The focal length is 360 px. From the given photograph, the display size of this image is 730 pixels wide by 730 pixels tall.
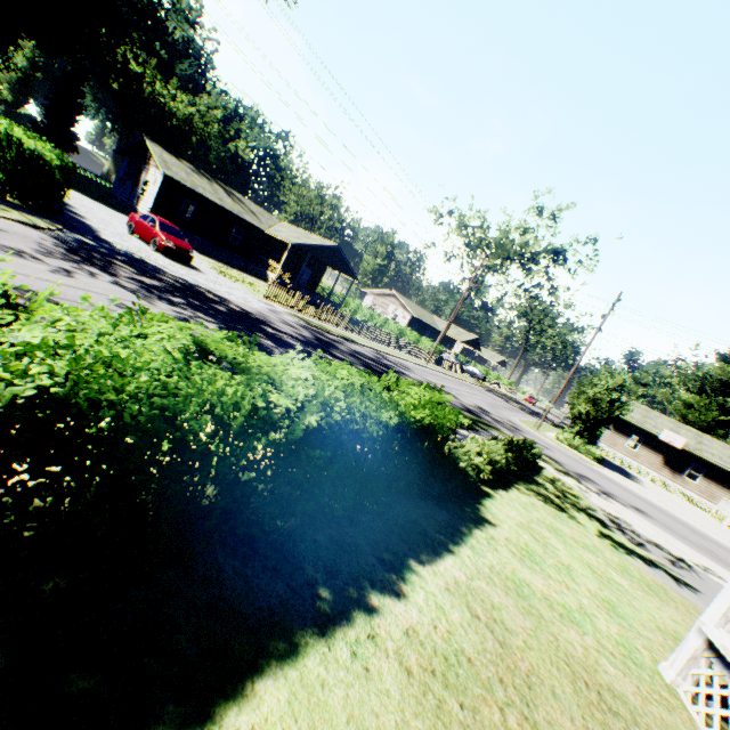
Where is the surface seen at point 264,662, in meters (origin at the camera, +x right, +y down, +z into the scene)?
(-0.75, 2.22, 2.73)

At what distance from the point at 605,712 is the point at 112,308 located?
10.6 meters

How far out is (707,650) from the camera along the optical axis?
16.1ft

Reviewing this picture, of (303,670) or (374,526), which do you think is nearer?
(303,670)

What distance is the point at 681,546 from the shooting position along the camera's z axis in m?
13.7

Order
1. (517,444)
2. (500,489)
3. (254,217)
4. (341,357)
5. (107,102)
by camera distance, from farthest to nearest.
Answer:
(107,102)
(254,217)
(341,357)
(517,444)
(500,489)

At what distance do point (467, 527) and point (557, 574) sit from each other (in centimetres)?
182

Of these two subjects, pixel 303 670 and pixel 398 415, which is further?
pixel 398 415

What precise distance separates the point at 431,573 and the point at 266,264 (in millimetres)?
35600

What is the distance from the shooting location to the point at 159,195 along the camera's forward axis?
29.6 m

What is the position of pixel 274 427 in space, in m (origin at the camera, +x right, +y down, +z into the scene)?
(-0.84, 0.57, 3.36)

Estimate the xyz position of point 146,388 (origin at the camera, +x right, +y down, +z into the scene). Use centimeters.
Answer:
(-130, 14, 218)

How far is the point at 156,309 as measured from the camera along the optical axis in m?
9.74

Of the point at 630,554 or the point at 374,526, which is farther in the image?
the point at 630,554

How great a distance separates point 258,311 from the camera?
1725cm

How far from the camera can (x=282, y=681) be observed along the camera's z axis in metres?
2.66

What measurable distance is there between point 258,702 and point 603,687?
169 inches

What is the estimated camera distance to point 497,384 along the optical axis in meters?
64.8

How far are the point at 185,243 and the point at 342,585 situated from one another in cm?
2106

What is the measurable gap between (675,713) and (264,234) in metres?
40.1

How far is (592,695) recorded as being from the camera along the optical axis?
4.10 metres

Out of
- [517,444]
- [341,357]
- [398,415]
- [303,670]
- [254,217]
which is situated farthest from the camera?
[254,217]

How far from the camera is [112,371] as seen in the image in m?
2.16
